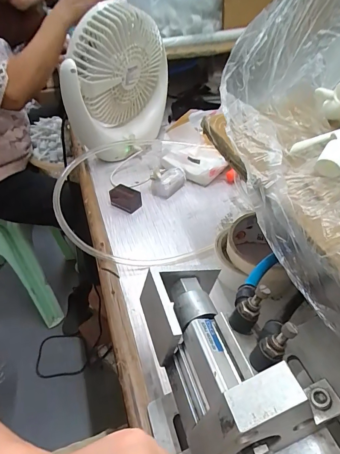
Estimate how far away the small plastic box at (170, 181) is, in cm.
47.5
